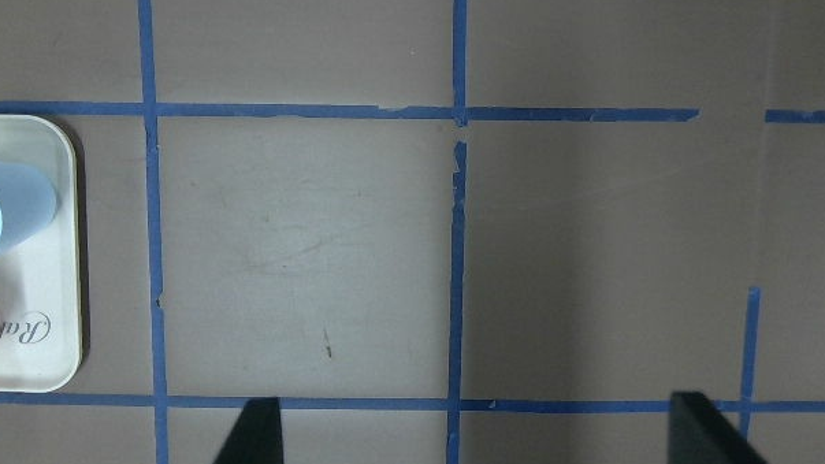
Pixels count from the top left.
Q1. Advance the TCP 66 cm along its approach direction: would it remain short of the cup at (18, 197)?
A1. No.

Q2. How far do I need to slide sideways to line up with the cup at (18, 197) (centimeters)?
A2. 29.5 cm to the left.

